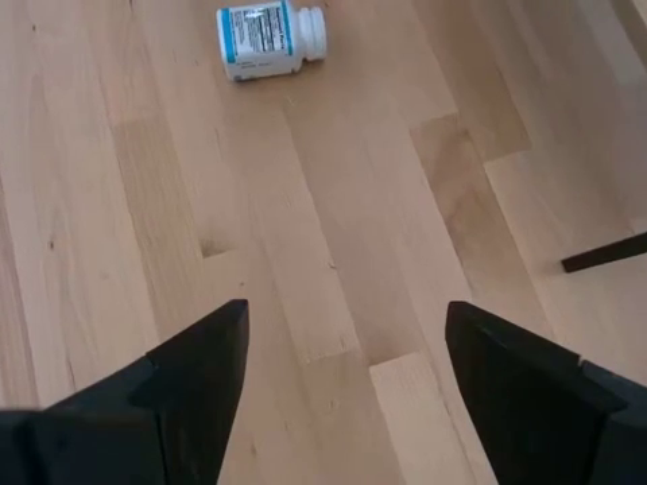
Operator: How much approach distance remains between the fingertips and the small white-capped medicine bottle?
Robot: About 27.7 centimeters
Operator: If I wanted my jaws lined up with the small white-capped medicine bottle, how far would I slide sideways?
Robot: Left by 3.9 centimeters
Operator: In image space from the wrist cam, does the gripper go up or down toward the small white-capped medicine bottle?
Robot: Up
